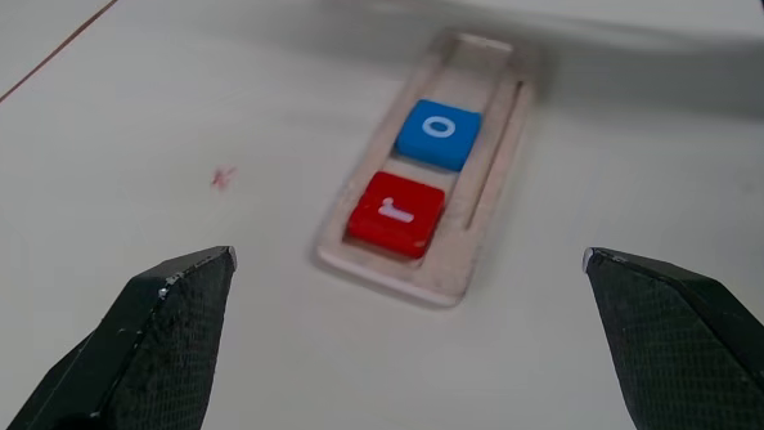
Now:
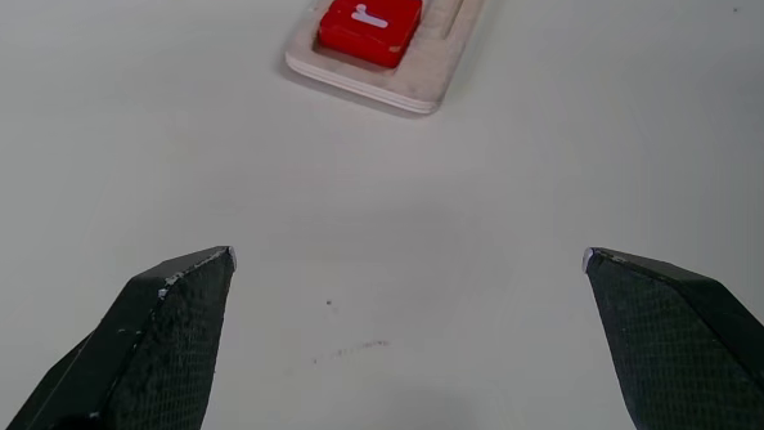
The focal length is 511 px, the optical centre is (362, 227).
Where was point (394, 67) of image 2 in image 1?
[419, 260]
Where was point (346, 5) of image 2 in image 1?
[374, 200]
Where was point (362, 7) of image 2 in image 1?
[388, 201]
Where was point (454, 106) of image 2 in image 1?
[477, 297]
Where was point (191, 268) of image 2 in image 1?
on the gripper
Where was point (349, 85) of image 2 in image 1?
[376, 277]
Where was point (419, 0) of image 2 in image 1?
[442, 192]
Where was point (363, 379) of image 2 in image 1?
out of view
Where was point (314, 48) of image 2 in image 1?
[344, 241]
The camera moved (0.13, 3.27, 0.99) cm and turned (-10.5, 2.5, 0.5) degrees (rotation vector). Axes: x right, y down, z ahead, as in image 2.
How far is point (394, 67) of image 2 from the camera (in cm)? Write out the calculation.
In image 1: (419, 260)
Lens distortion: small
Corrected for the turn = (419, 260) rotated by (10.5, -2.5, -0.5) degrees = (397, 166)
Disparity in y = 166 - 67 = 99 px
Pixels from centre = 166 - 227 = -61 px
Depth = (focal length * move down - pixels from centre * move ahead) / disparity = (511 * 3.27 - (-61) * 0.99) / 99 = (1670.97 - (-60.39)) / 99 = 1731.36 / 99 = 17.5 cm
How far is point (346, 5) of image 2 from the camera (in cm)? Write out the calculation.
In image 1: (374, 200)
Lens distortion: small
Corrected for the turn = (374, 200) rotated by (10.5, -2.5, -0.5) degrees = (351, 104)
Disparity in y = 104 - 5 = 99 px
Pixels from centre = 104 - 227 = -123 px
Depth = (focal length * move down - pixels from centre * move ahead) / disparity = (511 * 3.27 - (-123) * 0.99) / 99 = (1670.97 - (-121.77)) / 99 = 1792.74 / 99 = 18.1 cm
